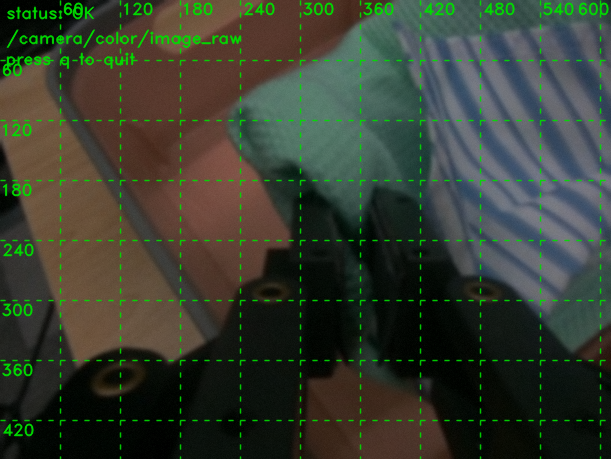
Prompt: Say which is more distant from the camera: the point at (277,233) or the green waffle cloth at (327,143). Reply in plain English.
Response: The point at (277,233) lies farther out.

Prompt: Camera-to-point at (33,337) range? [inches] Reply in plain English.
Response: About 41.5 inches from the camera.

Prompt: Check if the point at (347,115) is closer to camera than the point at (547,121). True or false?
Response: True

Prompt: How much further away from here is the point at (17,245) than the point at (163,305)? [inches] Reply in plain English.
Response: Approximately 38.0 inches.

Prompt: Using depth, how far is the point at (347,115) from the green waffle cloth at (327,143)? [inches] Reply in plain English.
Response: That's roughly 0.5 inches.

